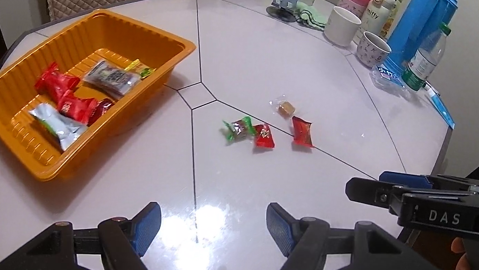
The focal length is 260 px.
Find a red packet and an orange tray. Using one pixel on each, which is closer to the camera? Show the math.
Red packet: pixel (264, 138), depth ≈ 34.1 cm
Orange tray: pixel (118, 39), depth ≈ 39.5 cm
Comparison: 34.1 < 39.5
Closer to the camera: red packet
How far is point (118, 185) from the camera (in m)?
0.28
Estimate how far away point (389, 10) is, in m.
0.51
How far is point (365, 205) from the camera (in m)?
0.32
